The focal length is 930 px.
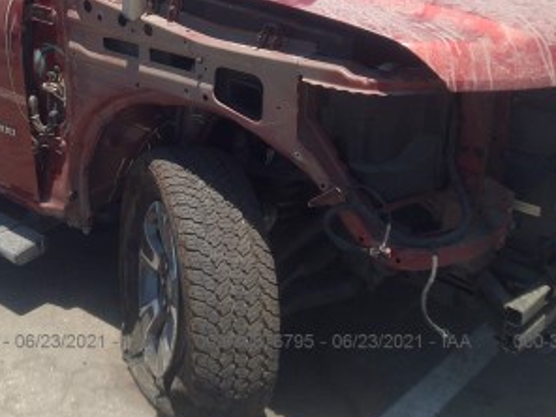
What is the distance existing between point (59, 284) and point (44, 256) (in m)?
0.28

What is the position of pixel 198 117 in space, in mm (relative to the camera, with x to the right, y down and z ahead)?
(-249, -284, 2886)

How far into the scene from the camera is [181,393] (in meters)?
2.94

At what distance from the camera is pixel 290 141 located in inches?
97.0

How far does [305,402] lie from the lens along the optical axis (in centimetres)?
319

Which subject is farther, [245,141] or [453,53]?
[245,141]

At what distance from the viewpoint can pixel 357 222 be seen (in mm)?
2529

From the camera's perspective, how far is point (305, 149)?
2.46m

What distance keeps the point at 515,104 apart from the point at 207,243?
0.94 meters

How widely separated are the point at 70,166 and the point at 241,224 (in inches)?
31.0

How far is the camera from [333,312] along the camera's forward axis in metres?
3.69

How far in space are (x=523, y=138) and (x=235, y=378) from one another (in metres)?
1.06

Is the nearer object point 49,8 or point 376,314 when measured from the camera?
point 49,8

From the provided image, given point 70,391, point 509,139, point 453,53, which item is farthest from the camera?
point 70,391

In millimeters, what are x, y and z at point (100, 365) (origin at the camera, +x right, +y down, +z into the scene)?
(-637, 560, 3362)

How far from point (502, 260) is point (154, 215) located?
3.49ft

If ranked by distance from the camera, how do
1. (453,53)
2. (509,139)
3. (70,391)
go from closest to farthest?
(453,53) < (509,139) < (70,391)

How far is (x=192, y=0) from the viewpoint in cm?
267

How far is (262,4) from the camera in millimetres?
2535

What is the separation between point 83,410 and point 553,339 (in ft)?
5.54

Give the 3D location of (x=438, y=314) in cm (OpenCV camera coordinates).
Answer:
(61, 40, 373)

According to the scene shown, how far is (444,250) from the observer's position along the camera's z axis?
2556 mm

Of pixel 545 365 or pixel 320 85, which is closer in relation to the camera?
pixel 320 85
